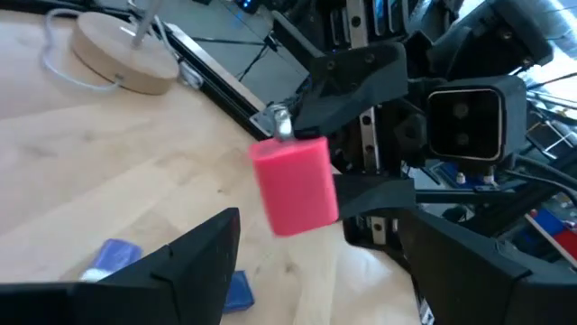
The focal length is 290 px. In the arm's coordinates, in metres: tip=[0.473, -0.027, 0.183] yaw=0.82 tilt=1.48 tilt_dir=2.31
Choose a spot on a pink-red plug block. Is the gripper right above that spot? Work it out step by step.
Pink-red plug block: at (291, 162)
Spot straight below the gripper: below the image
Error right in the image ≈ -0.015 m
Error up in the image ≈ 0.022 m
Image right, in the arm's axes = (cos(yaw), sin(yaw)) = (cos(0.82), sin(0.82)) = (0.682, 0.731)
Image up, in the arm's axes = (-sin(yaw), cos(yaw)) = (-0.731, 0.682)
Move = error right * image right + error up * image up = -0.015 * (0.682, 0.731) + 0.022 * (-0.731, 0.682) = (-0.026, 0.004) m
Goal = tip + move = (0.473, -0.027) + (-0.026, 0.004) = (0.447, -0.023) m
Distance to move = sqrt((-0.026)^2 + 0.004^2) = 0.026 m
Lined up (within 0.02 m)? 0.026 >= 0.02, so no
